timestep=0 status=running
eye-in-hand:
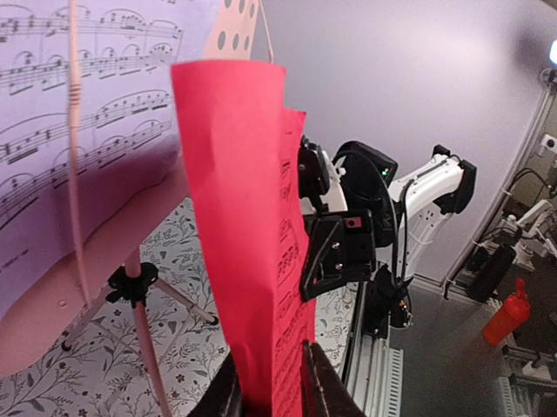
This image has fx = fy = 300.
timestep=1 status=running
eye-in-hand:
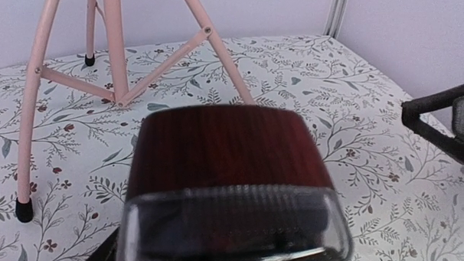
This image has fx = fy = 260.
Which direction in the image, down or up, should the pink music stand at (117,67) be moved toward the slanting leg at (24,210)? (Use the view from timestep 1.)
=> down
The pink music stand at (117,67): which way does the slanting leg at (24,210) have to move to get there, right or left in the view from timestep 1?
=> right
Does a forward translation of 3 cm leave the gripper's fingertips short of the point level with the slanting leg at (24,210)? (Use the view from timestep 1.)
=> yes
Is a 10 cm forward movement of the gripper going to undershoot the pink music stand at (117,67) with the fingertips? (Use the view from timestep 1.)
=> yes
